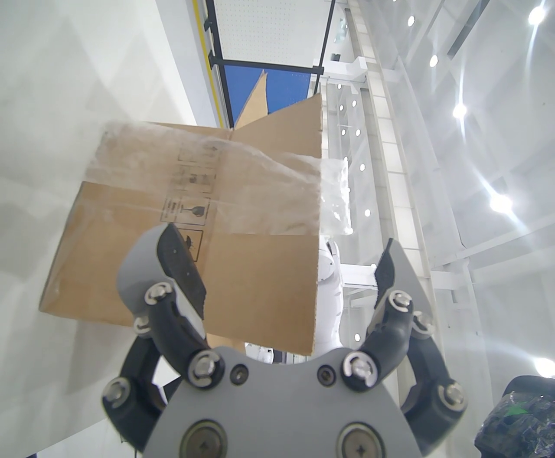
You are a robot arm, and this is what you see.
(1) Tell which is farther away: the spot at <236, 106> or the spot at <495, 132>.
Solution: The spot at <495, 132> lies farther out.
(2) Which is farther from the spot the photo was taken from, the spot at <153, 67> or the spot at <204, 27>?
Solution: The more distant is the spot at <204, 27>.
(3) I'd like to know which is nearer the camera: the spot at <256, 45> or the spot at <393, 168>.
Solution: The nearer one is the spot at <256, 45>.
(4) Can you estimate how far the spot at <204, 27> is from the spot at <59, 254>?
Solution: Just about 2.50 m.
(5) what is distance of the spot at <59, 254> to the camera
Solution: About 0.20 m.
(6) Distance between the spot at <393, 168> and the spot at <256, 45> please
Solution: 5.20 m
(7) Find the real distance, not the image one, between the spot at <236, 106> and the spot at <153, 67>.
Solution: roughly 2.51 m
